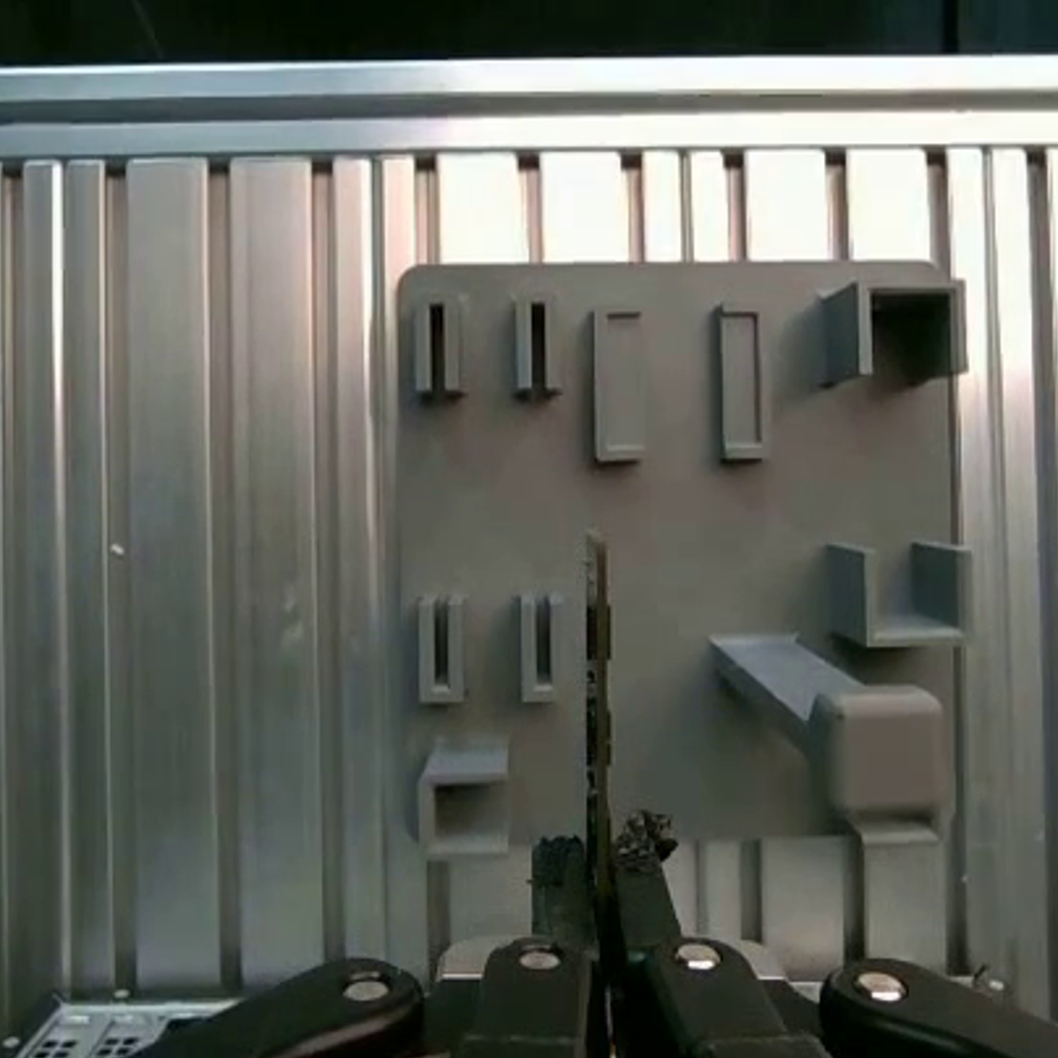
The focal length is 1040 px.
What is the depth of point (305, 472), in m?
0.39
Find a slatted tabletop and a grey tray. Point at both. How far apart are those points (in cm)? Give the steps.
Slatted tabletop: pixel (166, 598), depth: about 39.0 cm
Grey tray: pixel (663, 514), depth: about 38.9 cm
Difference across the image: about 18.9 cm
Depth difference = 39.0 - 38.9 = 0.1 cm
Distance = sqrt(difference across the image^2 + depth difference^2) = sqrt(18.9^2 + 0.1^2) = 18.9 cm
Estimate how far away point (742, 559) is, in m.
0.39
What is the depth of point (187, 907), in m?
0.39
